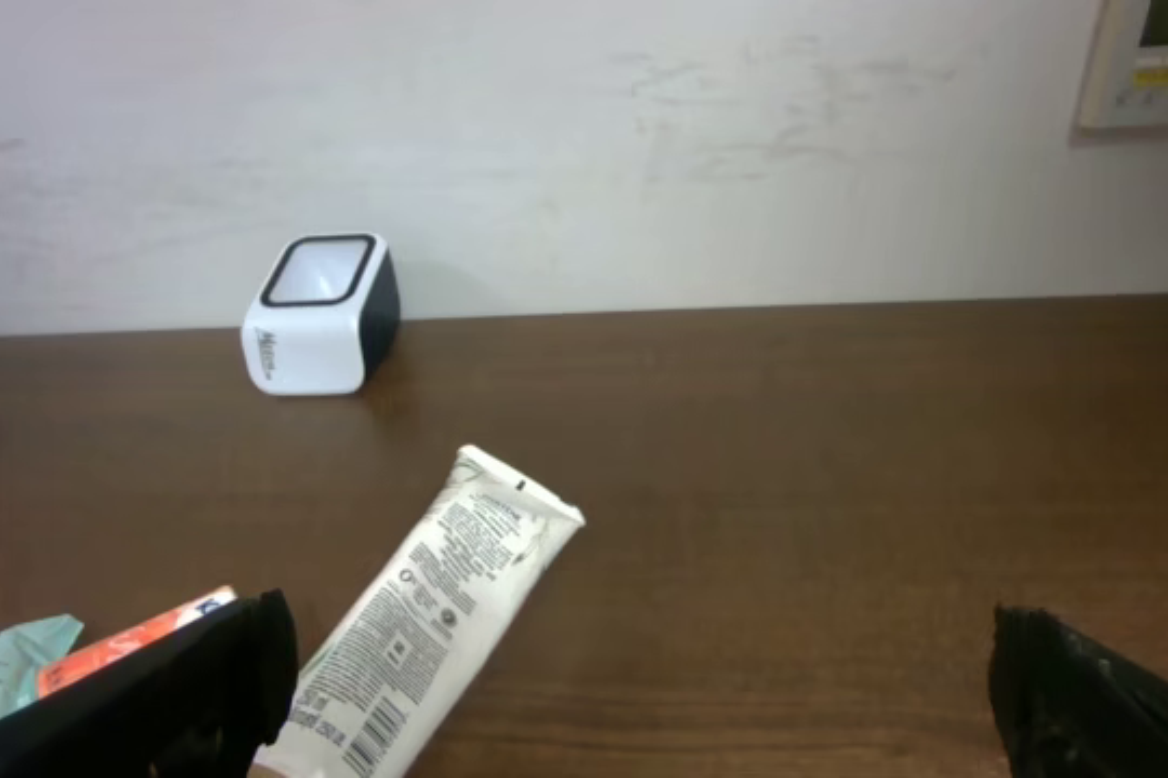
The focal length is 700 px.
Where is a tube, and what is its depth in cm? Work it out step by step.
Location: (399, 660)
Endpoints: (362, 597), (471, 675)
Apparent span = √((471 − 362)² + (675 − 597)²) = 134 px
Physical span ≈ 5.4 cm
Distance from the camera = focal length × physical span / apparent span = 700 × 5.4 / 134 = 28.2 cm
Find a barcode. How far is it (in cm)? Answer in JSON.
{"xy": [368, 746], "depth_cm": 23.5}
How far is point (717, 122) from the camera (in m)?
0.557
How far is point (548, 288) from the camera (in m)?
0.633
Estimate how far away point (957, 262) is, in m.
0.607
